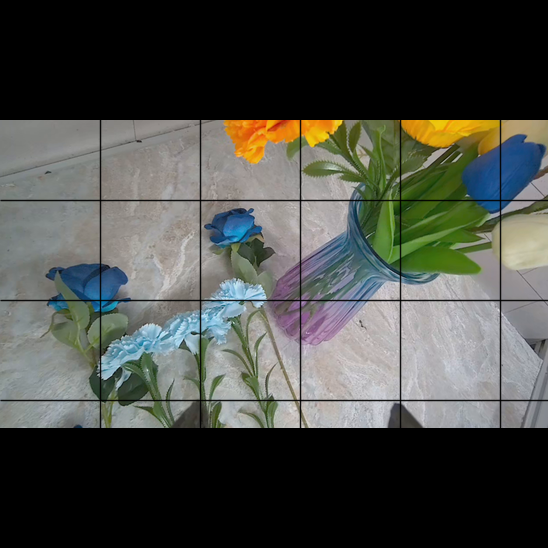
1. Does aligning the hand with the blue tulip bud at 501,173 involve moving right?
Yes.
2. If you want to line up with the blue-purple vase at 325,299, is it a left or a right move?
Right.
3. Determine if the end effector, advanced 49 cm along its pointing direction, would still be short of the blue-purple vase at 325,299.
No.
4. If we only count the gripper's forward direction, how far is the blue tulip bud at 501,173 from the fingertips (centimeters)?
Approx. 11.3 cm.
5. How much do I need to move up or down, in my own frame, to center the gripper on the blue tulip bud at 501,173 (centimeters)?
Up: 4.4 cm.
